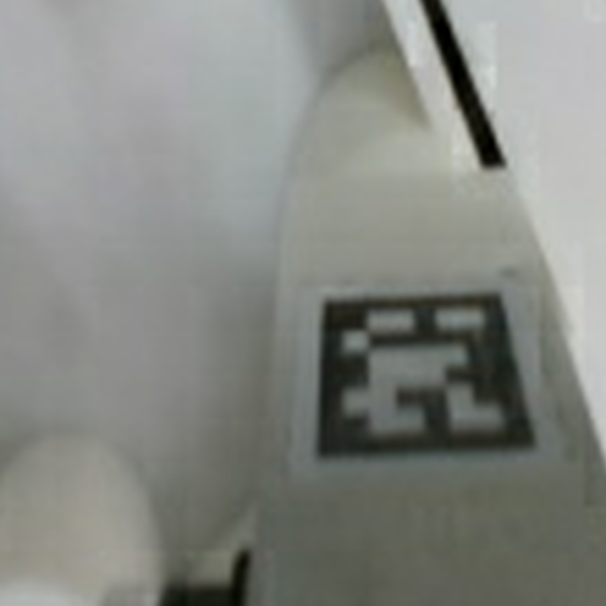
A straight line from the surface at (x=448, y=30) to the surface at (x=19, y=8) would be seven centimetres long.
